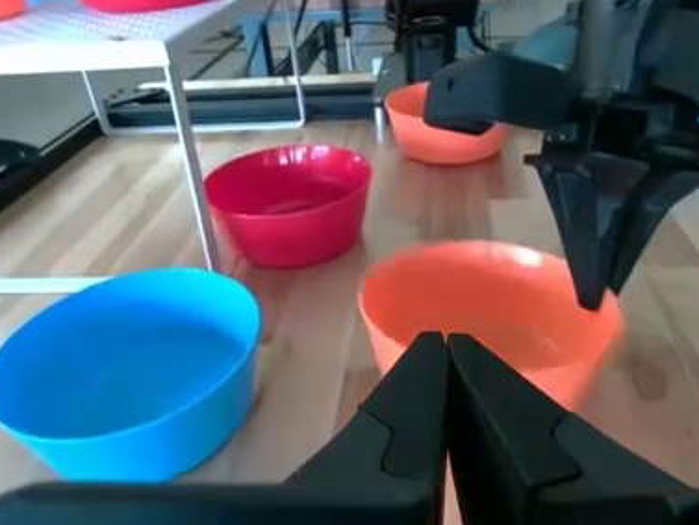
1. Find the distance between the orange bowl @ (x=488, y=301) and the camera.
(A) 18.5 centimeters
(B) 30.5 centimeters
B
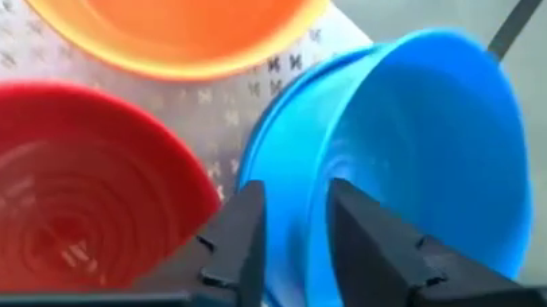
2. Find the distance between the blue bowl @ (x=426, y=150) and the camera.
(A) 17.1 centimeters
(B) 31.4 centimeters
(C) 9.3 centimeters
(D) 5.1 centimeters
A
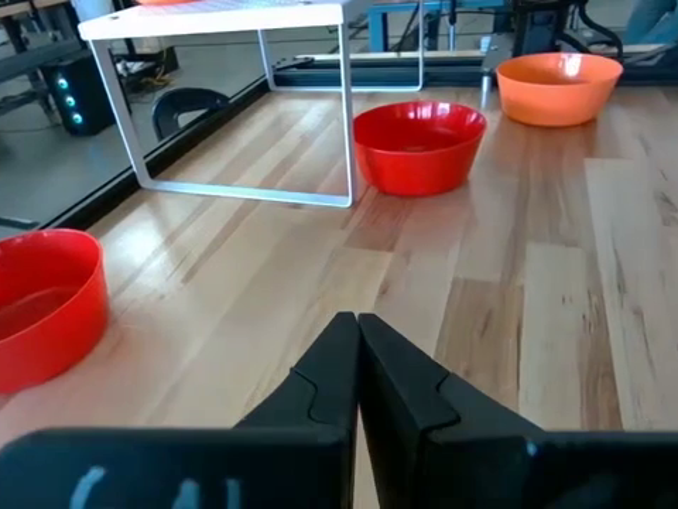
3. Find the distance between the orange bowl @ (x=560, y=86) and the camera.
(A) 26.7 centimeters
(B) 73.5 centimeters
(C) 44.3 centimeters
C
